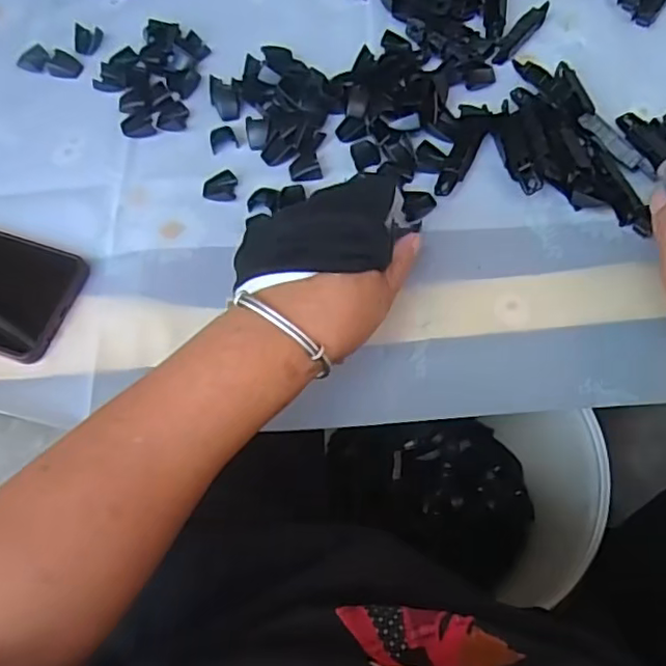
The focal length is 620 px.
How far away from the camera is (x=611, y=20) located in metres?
0.47

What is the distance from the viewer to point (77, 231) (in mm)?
433

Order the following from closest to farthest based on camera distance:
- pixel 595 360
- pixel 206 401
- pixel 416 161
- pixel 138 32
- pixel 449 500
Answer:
1. pixel 206 401
2. pixel 595 360
3. pixel 416 161
4. pixel 138 32
5. pixel 449 500

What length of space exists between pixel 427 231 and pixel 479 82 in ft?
0.45

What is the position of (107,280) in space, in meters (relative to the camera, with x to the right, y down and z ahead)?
(-0.148, -0.034, 0.417)

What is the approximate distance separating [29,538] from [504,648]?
20.5cm

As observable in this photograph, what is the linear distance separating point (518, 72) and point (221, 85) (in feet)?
0.72

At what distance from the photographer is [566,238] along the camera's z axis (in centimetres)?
39.9

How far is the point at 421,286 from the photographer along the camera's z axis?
1.301 ft

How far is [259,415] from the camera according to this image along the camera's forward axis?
0.30 meters

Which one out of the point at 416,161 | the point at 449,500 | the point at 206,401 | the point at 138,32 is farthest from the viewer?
the point at 449,500

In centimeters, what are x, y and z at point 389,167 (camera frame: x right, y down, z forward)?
(3.9, -11.3, 42.9)

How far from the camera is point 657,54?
0.46 metres

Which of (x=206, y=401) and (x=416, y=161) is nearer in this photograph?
(x=206, y=401)

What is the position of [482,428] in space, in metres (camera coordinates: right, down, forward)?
(0.190, 0.122, 0.777)

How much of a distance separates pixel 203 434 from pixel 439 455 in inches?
19.36

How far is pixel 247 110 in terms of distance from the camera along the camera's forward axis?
465mm

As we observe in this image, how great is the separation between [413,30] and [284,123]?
0.425ft

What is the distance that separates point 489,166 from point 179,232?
0.22 metres

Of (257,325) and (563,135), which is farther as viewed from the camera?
(563,135)

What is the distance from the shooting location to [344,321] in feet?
1.05

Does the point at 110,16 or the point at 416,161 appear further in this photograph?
the point at 110,16

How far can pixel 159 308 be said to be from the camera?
15.95 inches
